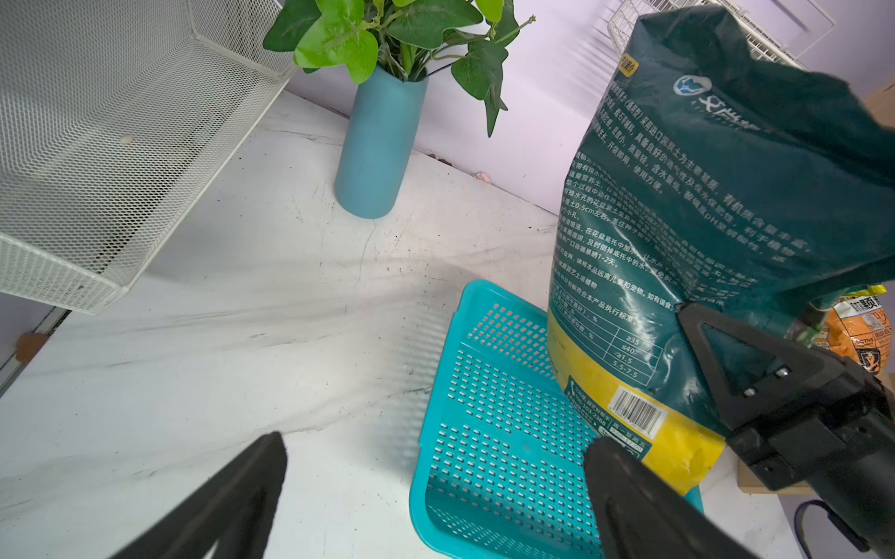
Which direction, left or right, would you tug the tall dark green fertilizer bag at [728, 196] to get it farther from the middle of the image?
right

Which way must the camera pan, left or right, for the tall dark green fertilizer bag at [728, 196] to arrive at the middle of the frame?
right

